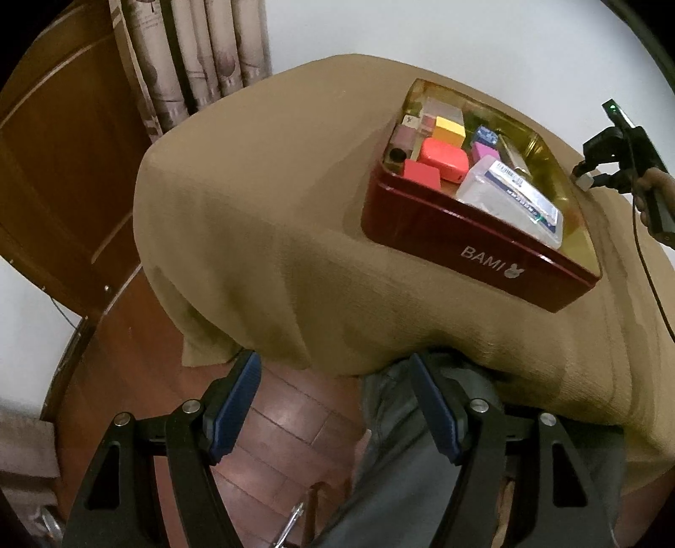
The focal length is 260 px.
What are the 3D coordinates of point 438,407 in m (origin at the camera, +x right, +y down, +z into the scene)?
(0.034, 0.041, 0.076)

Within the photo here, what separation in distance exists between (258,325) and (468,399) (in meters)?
0.278

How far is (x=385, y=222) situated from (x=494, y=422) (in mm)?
120

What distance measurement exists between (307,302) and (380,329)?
0.065 metres

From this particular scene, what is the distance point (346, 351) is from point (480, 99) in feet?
1.765

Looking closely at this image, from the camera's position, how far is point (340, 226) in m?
0.178

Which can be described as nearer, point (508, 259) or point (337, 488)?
point (508, 259)

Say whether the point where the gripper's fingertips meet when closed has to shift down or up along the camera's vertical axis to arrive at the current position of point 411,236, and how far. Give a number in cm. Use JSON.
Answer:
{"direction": "up", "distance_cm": 6.5}

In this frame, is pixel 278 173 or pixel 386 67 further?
pixel 386 67

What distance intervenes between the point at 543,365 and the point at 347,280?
154 millimetres

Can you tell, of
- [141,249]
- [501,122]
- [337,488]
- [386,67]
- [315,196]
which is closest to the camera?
[315,196]

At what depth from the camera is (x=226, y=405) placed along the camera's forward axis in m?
0.072

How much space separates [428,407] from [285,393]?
2.024 ft

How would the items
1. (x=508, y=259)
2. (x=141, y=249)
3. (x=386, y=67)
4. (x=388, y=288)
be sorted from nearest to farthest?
(x=508, y=259)
(x=388, y=288)
(x=141, y=249)
(x=386, y=67)

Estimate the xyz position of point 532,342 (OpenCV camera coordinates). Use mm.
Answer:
(135, 39, 140)

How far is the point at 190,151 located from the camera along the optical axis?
22.4 cm

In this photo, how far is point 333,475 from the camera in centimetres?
53.4

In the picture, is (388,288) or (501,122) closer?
(388,288)

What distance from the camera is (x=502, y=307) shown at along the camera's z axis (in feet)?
0.493

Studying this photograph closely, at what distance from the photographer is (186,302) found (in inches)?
15.99

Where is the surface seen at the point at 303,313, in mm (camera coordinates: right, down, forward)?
(-30, 24, 233)

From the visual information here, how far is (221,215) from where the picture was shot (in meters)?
0.201

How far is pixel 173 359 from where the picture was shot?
648 mm

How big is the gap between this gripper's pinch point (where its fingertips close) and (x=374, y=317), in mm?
61

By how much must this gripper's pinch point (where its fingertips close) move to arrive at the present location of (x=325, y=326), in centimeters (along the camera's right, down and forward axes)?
(-1.0, 0.0, 9.8)

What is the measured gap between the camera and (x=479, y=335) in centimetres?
14.7

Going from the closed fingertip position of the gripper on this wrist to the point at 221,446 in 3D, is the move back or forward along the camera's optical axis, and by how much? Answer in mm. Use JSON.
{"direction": "back", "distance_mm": 68}
